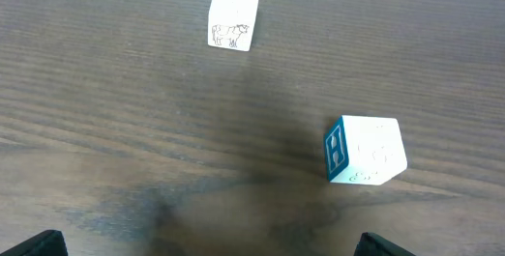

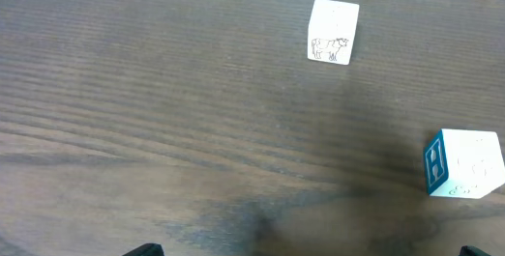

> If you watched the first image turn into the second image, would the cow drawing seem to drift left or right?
right
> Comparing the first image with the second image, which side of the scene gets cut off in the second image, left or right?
right
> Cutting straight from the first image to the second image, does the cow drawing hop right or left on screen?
right
